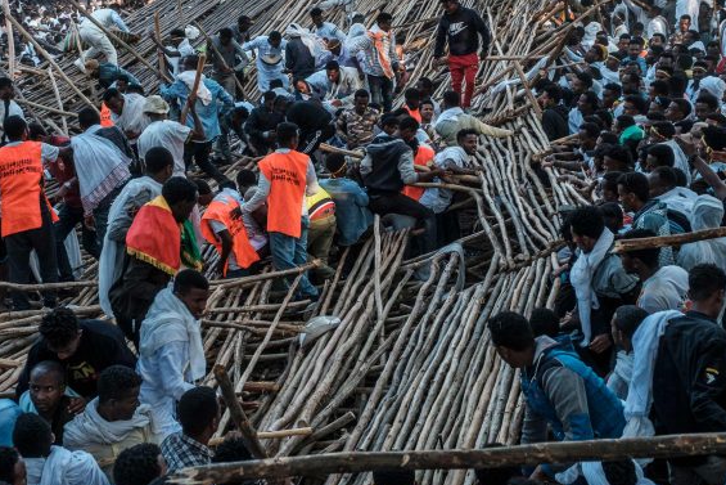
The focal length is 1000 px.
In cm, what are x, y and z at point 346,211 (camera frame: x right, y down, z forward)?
(-14, -25, 822)

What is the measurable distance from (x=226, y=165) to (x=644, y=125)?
515 cm

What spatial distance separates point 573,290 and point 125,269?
2.65 metres

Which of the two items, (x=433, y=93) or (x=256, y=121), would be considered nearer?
(x=256, y=121)

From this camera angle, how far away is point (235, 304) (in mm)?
7588

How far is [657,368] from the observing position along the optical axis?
4.31m

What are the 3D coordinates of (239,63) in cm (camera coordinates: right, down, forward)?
(-172, -249, 1387)

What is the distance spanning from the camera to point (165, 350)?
499cm

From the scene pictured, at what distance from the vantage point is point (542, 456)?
7.41 feet

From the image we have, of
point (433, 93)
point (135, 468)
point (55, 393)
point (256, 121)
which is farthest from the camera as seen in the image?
point (433, 93)

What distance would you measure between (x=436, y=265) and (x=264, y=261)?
1.39 metres

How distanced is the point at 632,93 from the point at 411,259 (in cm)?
274

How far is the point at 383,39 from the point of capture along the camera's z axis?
12.6 m

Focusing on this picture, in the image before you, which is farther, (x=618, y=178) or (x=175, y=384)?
(x=618, y=178)

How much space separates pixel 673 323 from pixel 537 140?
5.47m

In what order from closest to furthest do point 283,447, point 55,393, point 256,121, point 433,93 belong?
point 55,393
point 283,447
point 256,121
point 433,93

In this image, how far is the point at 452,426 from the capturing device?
18.4 ft

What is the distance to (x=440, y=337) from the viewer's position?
6629 mm

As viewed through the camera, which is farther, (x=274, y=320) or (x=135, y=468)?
(x=274, y=320)

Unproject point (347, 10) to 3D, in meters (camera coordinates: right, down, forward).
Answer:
(-0.24, -3.58, 15.37)

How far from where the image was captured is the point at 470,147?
9.46 meters

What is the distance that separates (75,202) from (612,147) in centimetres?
430

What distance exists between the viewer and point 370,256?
26.6 feet
